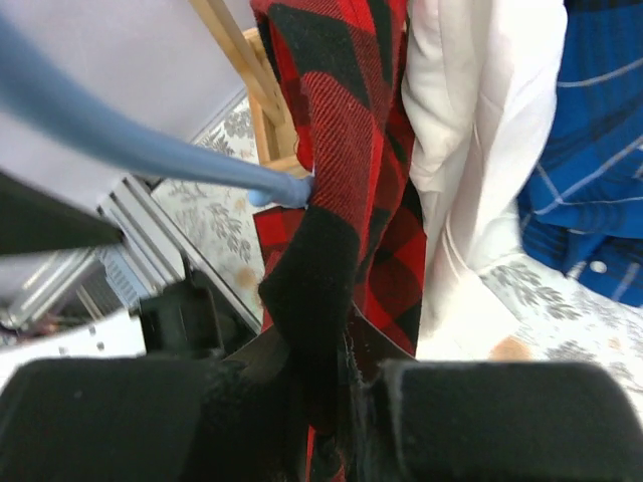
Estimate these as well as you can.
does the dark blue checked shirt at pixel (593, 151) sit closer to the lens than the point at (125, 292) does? Yes
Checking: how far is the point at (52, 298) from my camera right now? Around 0.595 m
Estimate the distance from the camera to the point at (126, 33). Around 0.471 m
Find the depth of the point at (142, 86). Around 0.532 m
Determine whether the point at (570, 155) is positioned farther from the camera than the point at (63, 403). Yes
